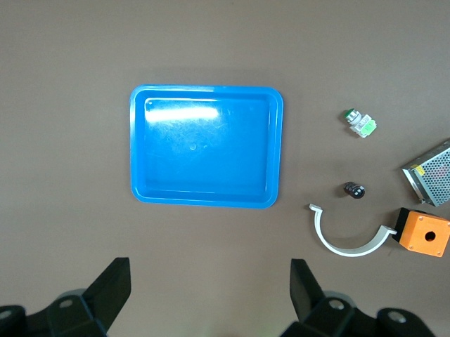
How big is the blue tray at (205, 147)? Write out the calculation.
True size ~ 33.2 cm
Opposite edges: (131, 144), (280, 148)
Size in pixels = sqrt((280 - 131)**2 + (148 - 144)**2) = 149 px
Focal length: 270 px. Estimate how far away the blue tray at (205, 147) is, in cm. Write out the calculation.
Distance = focal length * true size / size in pixels = 270 * 33.2 / 149 = 60.2 cm
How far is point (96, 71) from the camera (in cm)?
61.8
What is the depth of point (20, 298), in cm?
72.0
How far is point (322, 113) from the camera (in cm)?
60.0
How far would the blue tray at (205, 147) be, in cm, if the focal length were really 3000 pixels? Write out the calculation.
Distance = focal length * true size / size in pixels = 3000 * 33.2 / 149 = 668.5 cm
